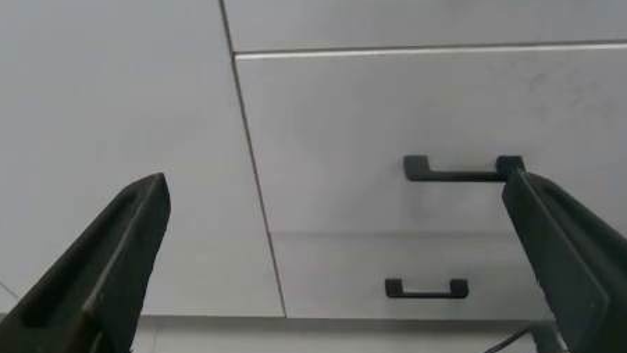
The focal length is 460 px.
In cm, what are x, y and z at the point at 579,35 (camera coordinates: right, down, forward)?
(18.9, -10.0, 33.1)

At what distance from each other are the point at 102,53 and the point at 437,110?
26.4 centimetres

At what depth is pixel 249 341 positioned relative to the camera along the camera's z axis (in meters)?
0.722

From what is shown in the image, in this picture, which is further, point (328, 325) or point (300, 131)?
point (328, 325)

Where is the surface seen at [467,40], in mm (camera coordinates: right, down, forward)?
(110, -97, 334)

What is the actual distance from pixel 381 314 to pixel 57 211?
43.3cm

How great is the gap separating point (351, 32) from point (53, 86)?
236mm

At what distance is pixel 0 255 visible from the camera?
533 millimetres

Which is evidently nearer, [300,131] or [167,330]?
[300,131]

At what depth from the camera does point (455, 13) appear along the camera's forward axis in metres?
0.319

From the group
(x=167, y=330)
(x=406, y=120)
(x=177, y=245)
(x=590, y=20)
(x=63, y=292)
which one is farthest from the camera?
(x=167, y=330)

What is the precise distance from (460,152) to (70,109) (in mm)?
337

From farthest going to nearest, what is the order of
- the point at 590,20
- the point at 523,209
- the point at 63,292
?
the point at 590,20
the point at 523,209
the point at 63,292

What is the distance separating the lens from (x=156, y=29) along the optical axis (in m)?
0.326

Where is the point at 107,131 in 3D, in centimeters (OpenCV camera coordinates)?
(-17.9, -3.9, 39.4)

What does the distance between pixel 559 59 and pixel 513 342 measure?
50.7 centimetres

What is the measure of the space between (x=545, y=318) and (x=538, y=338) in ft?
0.152

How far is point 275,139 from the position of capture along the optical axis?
15.77 inches

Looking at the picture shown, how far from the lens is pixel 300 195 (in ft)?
1.489

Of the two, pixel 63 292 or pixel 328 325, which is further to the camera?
pixel 328 325

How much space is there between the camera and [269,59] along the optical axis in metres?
0.344

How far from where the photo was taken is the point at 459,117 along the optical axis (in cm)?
38.3

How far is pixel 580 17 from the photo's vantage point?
321 millimetres
